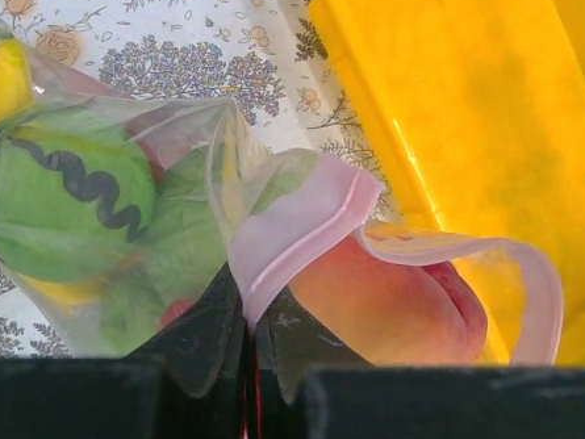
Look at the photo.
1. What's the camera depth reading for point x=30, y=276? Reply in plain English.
I'd estimate 8.9 inches.
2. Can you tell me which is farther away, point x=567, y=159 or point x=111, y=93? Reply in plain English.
The more distant is point x=567, y=159.
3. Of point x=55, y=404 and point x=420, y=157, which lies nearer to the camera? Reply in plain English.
Looks like point x=55, y=404.
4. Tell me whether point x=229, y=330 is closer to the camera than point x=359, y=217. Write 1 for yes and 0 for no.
1
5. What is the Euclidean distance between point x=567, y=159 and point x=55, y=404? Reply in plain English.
Roughly 21.4 inches in a straight line.
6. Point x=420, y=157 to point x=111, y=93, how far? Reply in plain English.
Approximately 9.5 inches.
